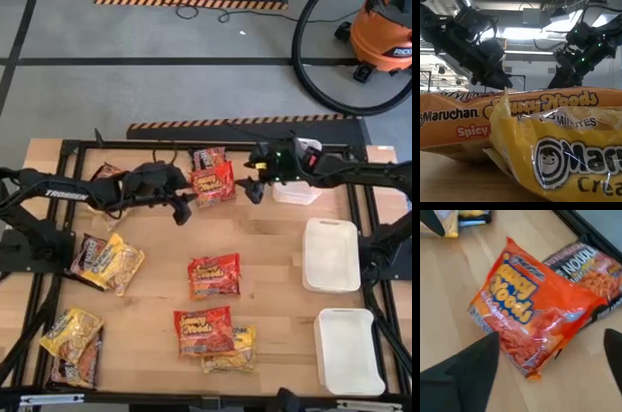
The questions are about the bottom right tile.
Distance from the fingertips to the orange-red Maruchan packet seen at 533,313: 0.080 metres.
Projected onto the approach axis, the distance from the fingertips to the dark packet seen at 594,266 comes to 0.140 metres.
The left/right gap between the gripper fingers and the dark packet seen at 594,266 measures 0.067 metres right.
In the eye-in-hand camera, the up/down gap between the gripper's aim and the dark packet seen at 594,266 is 0.028 metres up.
